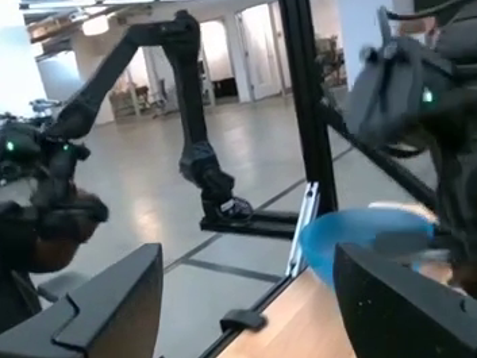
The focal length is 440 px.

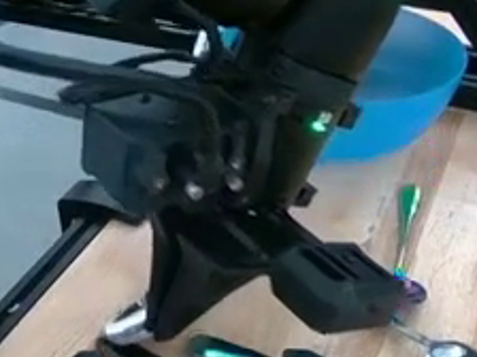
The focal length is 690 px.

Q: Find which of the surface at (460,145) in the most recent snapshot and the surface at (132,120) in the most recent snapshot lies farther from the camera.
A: The surface at (460,145) in the most recent snapshot.
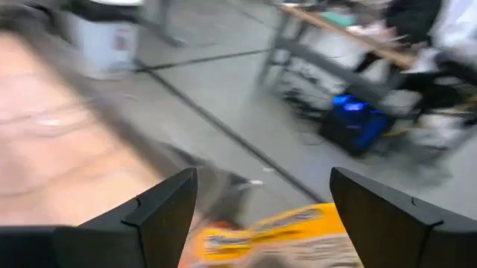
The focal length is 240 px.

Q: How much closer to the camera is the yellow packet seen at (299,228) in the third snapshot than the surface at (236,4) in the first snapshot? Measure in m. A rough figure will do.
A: 5.3 m.
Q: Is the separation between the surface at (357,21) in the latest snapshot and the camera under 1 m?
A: No.
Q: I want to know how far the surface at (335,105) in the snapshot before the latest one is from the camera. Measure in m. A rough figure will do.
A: About 0.3 m.
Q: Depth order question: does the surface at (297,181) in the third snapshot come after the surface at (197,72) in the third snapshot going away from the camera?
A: No.
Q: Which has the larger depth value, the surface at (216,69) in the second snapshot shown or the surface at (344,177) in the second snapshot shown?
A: The surface at (344,177) in the second snapshot shown.
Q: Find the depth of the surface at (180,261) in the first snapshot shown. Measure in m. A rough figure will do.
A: About 2.8 m.
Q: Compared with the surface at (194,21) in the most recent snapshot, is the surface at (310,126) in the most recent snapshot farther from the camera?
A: No.
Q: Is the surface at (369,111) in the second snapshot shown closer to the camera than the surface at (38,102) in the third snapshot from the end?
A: Yes.
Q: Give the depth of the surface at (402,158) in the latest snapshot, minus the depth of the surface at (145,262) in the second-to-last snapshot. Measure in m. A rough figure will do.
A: 2.0 m.
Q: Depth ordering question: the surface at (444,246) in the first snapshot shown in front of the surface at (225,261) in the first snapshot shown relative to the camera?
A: Yes.
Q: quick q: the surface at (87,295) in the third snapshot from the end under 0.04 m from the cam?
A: No.
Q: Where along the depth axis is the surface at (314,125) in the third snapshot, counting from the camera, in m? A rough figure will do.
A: About 2.3 m.
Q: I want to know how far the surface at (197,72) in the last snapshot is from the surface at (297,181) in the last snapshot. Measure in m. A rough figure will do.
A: About 1.5 m.
